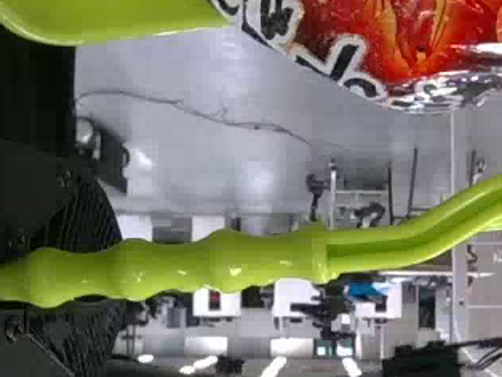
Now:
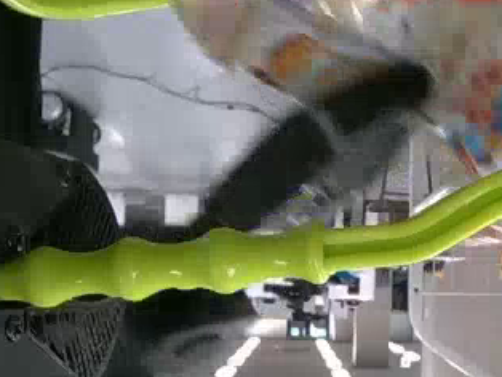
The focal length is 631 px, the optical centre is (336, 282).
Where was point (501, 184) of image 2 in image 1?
moved
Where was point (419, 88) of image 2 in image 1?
moved
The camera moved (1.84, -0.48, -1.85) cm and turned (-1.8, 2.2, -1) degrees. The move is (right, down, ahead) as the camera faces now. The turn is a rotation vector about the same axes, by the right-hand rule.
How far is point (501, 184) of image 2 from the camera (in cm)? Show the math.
Match in image 1: it moved, so can't triangulate
Depth by eye ≈ 13.9 cm
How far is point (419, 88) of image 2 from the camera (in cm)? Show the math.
Match in image 1: it moved, so can't triangulate
Depth by eye ≈ 19.9 cm
